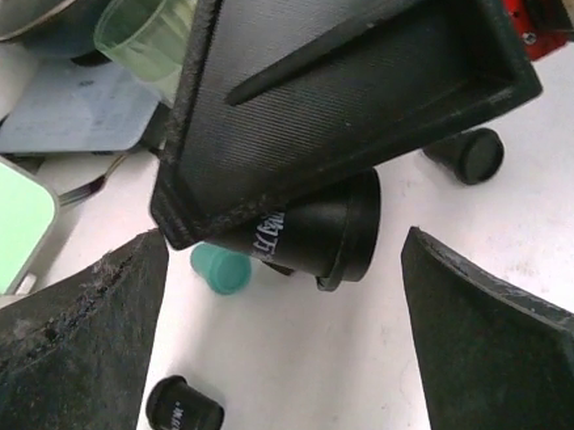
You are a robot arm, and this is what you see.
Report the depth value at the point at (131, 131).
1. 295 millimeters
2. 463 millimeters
2. 463 millimeters

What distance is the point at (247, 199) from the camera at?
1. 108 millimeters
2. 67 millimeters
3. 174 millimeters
1. 108 millimeters

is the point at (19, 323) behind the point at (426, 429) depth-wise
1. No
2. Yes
1. No

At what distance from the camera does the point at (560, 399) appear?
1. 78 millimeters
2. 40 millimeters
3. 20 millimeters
1. 78 millimeters

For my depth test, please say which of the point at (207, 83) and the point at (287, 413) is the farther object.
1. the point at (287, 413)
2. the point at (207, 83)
1. the point at (287, 413)

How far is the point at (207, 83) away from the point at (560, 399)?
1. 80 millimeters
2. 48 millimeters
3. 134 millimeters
1. 80 millimeters

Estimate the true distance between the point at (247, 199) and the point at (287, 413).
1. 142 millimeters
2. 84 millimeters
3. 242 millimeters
3. 242 millimeters

